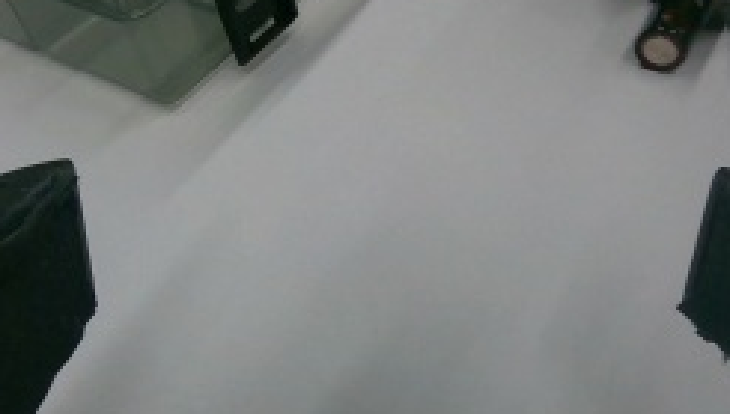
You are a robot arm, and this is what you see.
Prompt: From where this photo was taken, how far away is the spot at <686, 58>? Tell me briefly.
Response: I'd estimate 0.188 m.

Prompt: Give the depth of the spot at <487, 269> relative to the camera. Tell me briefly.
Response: About 0.148 m.

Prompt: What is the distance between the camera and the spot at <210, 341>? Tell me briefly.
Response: 0.141 m, roughly.

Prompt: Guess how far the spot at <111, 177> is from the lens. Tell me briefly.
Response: The depth is 0.177 m.

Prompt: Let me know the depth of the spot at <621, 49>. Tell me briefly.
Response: Roughly 0.194 m.

